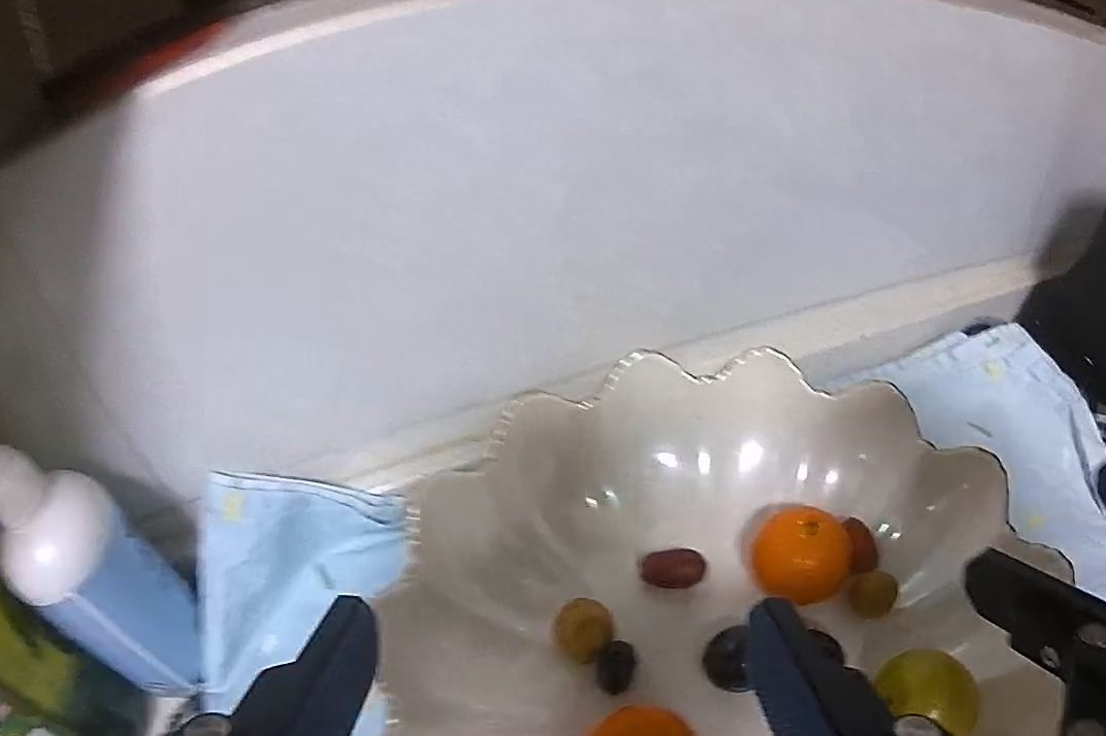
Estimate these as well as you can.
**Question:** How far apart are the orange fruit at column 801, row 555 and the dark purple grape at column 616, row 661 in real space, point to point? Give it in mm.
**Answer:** 91 mm

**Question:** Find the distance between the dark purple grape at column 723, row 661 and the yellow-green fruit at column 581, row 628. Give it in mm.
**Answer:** 61 mm

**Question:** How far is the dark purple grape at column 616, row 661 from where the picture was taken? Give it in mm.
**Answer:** 250 mm

